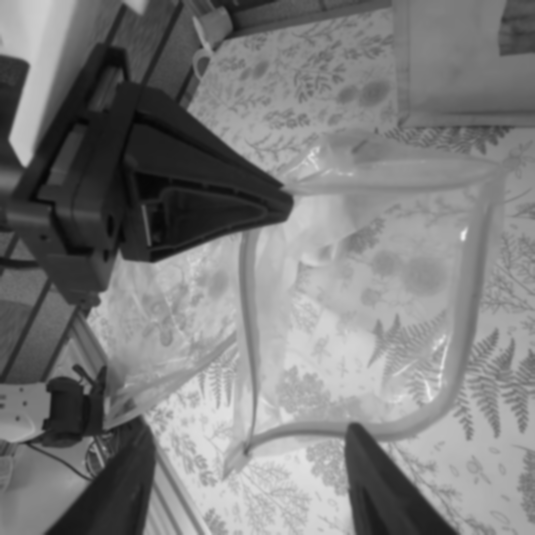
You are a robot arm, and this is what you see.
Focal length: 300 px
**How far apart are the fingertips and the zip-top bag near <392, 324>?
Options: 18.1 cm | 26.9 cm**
26.9 cm

